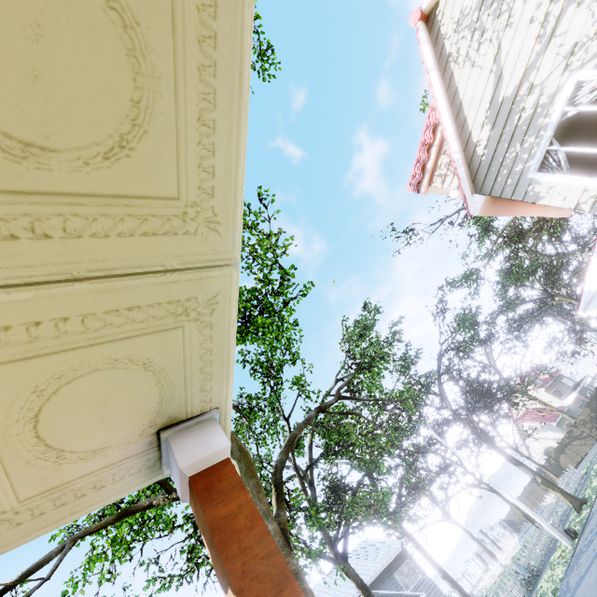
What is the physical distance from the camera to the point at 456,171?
781cm

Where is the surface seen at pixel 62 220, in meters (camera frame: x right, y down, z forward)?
(-0.60, -0.20, 0.76)

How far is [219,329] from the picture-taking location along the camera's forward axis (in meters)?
1.19

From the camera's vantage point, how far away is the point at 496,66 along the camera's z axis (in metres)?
7.02

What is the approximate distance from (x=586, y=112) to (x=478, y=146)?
3933 mm

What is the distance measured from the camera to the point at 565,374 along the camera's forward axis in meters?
55.9

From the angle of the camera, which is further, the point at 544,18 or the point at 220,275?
the point at 544,18

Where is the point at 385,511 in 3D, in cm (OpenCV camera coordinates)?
(373, 911, 1276)

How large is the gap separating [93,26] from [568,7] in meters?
9.44

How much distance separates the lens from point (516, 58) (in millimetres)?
6699

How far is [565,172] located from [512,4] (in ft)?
12.9

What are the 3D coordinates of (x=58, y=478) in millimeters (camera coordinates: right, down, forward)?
(-842, 630, 1047)

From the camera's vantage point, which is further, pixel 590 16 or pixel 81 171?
pixel 590 16

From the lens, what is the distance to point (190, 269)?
102cm

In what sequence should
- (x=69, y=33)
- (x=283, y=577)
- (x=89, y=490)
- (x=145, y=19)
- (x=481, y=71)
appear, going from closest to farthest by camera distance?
1. (x=69, y=33)
2. (x=145, y=19)
3. (x=283, y=577)
4. (x=89, y=490)
5. (x=481, y=71)

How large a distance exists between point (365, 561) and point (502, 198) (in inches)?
1246

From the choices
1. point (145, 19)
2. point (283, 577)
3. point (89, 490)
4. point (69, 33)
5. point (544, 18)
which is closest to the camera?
point (69, 33)

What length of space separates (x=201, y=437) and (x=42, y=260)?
863mm

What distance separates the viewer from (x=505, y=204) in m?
8.26

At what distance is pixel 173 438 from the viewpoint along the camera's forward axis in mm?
1217

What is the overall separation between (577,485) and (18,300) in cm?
3377

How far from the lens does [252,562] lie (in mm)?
903

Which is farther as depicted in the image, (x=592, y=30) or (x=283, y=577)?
(x=592, y=30)
